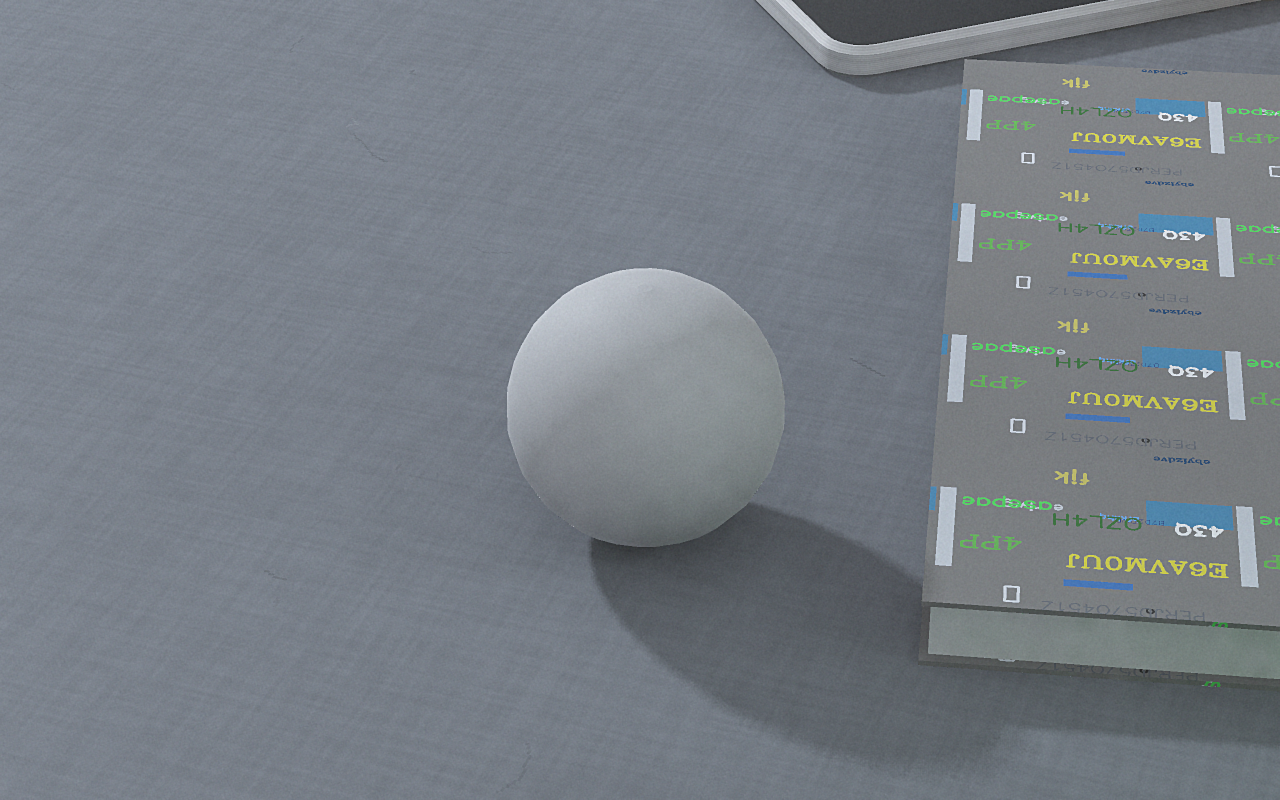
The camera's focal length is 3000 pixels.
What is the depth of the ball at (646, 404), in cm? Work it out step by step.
Physical size ≈ 4.7 cm
Edges: (646, 268), (646, 546)
Size in pixels = 546 − 268 = 278 px
Depth = focal length × physical size / size in pixels = 3000 × 4.7 / 278 = 50.7 cm
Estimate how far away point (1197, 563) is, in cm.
50.1
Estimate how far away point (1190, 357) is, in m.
0.555
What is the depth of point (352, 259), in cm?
61.3
